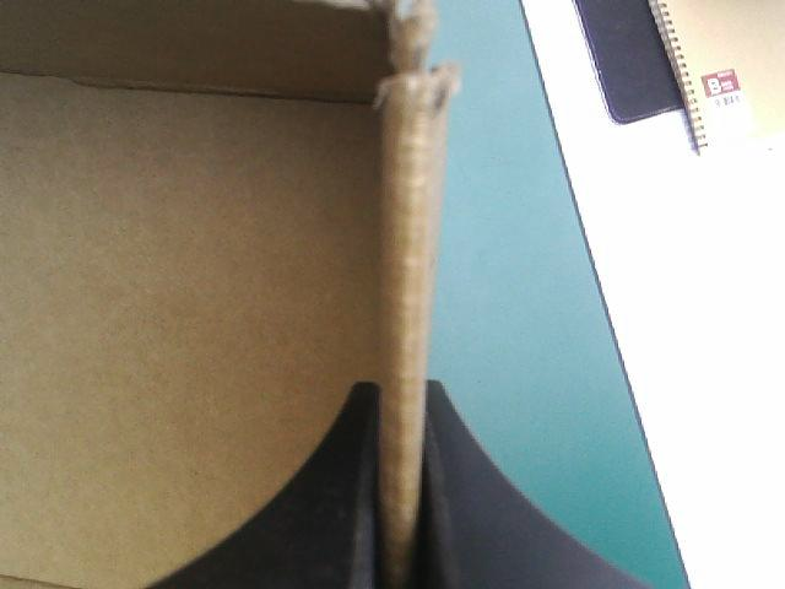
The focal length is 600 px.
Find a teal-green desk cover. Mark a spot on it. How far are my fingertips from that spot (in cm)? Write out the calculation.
Where the fingertips would meet: at (397, 425), depth ≈ 12.2 cm
Teal-green desk cover: at (524, 356), depth ≈ 33.1 cm
Ahead = object depth − fingertip depth = 33.1 − 12.2 = 20.9 cm
Right of the fingertips ≈ 7.1 cm
Down from the fingertips ≈ 1.7 cm
Distance = √(ahead² + right² + down²) = √(20.9² + 7.1² + 1.7²) = 22.1 cm
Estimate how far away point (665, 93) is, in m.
0.362
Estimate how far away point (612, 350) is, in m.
0.338
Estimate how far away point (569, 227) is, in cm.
34.1
